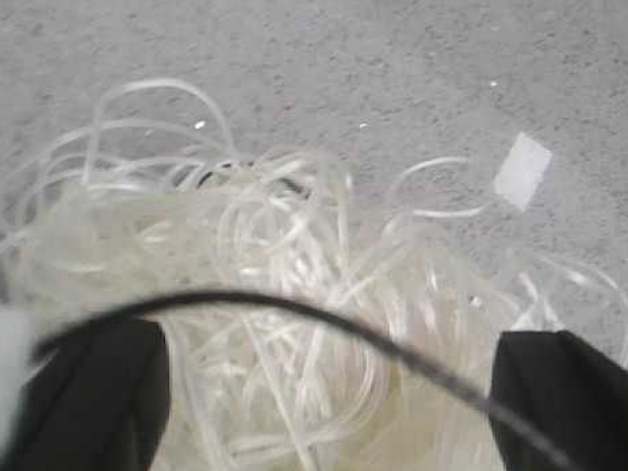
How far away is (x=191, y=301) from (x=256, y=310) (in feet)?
0.07

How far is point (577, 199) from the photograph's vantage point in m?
0.34

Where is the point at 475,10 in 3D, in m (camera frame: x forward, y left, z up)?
(0.376, -0.093, 0.129)

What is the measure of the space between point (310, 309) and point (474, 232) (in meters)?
0.11

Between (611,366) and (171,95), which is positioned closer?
(611,366)

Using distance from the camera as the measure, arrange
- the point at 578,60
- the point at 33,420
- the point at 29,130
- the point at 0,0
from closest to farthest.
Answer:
the point at 33,420 → the point at 29,130 → the point at 0,0 → the point at 578,60

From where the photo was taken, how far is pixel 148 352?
3.89 inches

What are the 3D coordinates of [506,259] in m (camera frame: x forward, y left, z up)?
(0.309, -0.091, -0.011)

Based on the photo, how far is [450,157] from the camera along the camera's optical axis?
325 millimetres

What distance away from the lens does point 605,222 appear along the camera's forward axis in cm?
33.6

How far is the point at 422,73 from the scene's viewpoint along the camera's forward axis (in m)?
0.34

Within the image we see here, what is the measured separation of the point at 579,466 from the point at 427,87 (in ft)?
0.93

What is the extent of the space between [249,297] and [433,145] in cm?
14.1

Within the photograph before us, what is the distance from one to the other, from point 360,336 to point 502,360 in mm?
129

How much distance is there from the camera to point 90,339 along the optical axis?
0.10 meters

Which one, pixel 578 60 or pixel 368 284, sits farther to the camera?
pixel 578 60

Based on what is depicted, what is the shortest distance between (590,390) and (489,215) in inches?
9.18

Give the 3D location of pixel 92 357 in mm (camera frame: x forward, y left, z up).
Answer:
(98, 32, -18)

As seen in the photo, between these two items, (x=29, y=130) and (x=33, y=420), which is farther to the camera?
(x=29, y=130)

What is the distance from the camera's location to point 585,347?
0.320 feet

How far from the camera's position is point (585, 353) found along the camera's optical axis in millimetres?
95

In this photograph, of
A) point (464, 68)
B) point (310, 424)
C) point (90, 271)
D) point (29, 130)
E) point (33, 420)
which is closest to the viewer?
point (33, 420)

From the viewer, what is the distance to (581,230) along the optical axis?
32.9cm
